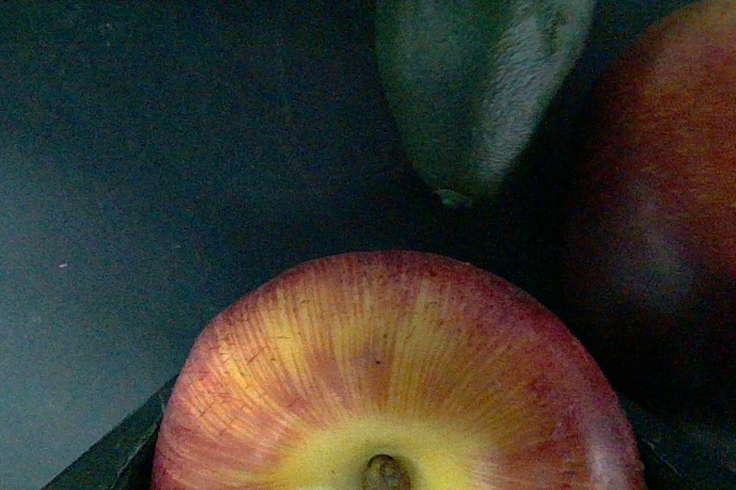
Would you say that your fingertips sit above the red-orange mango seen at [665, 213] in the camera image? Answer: No.
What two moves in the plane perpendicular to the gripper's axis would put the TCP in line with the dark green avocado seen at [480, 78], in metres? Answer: You'd move 0.019 metres right and 0.056 metres up.
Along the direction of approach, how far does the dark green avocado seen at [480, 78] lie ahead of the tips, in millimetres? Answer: Estimated 28 millimetres.
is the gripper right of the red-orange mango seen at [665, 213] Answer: No.
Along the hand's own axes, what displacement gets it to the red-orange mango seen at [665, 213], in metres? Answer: Go 0.053 metres right, 0.034 metres up and 0.011 metres forward.
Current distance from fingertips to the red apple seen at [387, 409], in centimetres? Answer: About 3.7 centimetres.
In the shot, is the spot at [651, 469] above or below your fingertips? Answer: The spot at [651, 469] appears below the fingertips in the shot.
